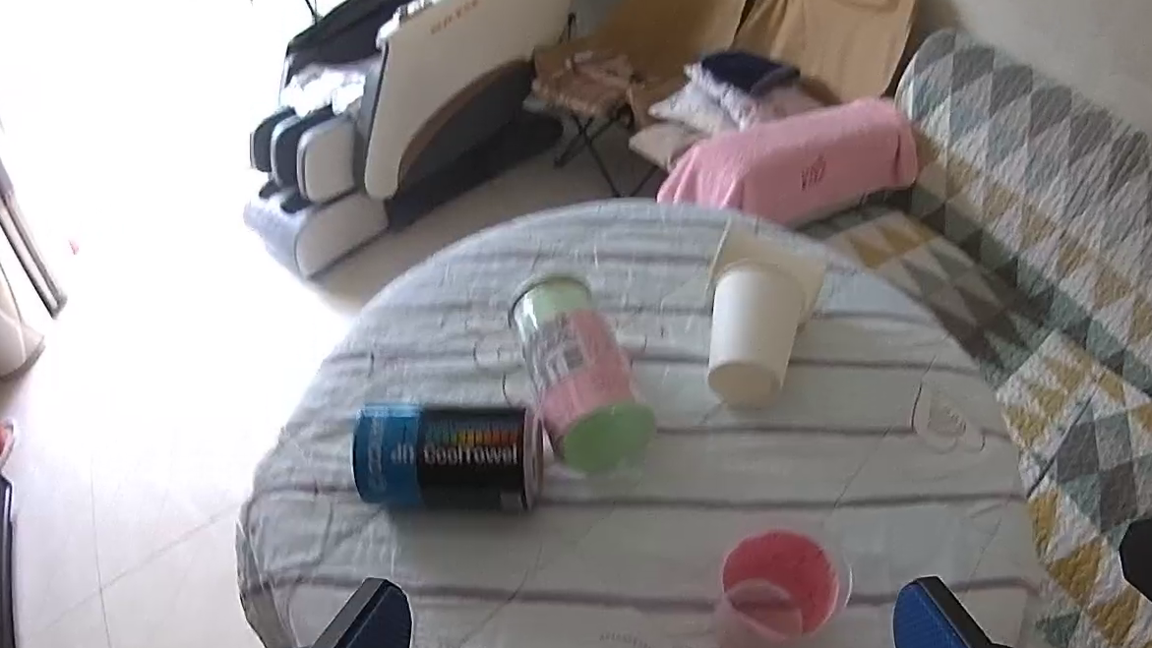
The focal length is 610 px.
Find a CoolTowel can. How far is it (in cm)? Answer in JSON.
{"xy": [417, 458], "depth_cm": 33.2}
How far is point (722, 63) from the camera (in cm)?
138.8
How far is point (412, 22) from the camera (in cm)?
133.1
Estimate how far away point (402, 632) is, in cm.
10.7
